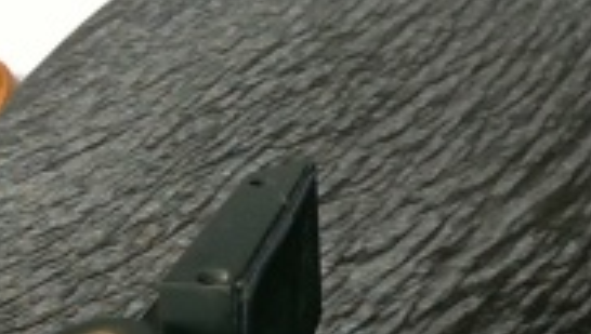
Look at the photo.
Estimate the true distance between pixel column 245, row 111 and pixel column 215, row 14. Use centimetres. About 4.5 centimetres.
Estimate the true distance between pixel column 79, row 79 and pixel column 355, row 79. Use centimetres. About 9.7 centimetres.
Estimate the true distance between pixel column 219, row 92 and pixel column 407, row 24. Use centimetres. About 6.1 centimetres.
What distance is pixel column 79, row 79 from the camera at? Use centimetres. The camera is 24.3 centimetres from pixel column 79, row 79.
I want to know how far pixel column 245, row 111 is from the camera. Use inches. 8.2 inches, roughly.
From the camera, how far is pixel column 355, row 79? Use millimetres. About 193 millimetres from the camera.
